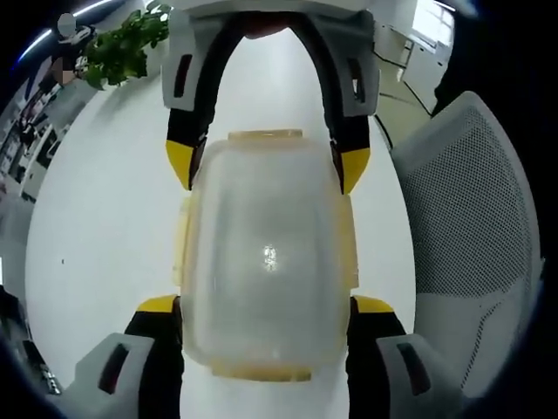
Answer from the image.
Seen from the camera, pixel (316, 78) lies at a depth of 297 mm.
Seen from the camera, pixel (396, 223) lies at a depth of 185 mm.
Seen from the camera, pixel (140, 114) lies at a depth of 292 mm.
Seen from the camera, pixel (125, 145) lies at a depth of 258 mm.
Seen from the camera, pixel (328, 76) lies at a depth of 77 mm.
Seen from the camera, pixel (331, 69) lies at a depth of 72 mm.
